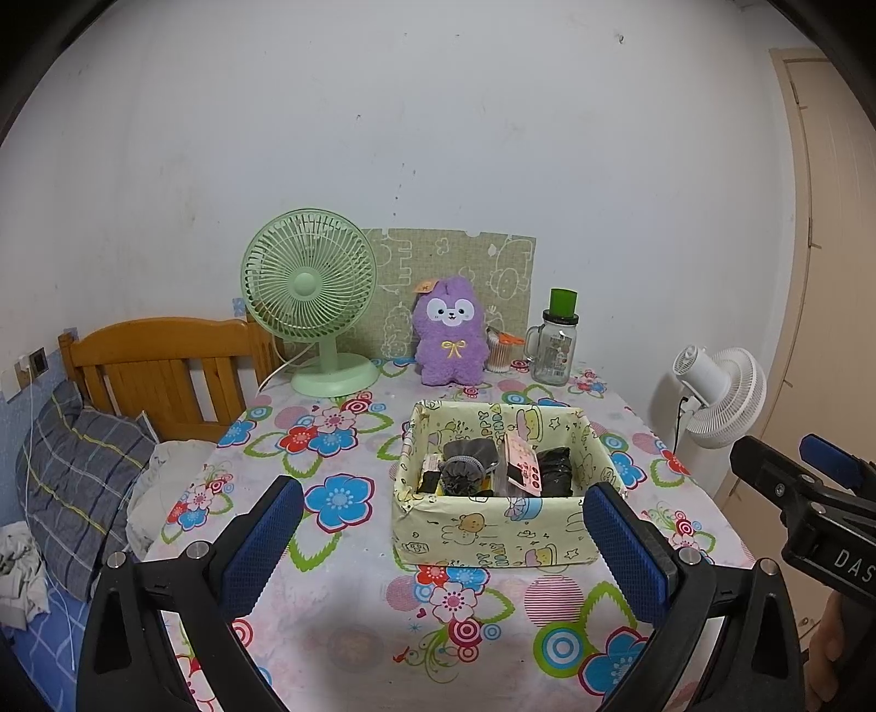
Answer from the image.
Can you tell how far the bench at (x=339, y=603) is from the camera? 24.6cm
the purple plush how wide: 13.4cm
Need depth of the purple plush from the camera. 62.7cm
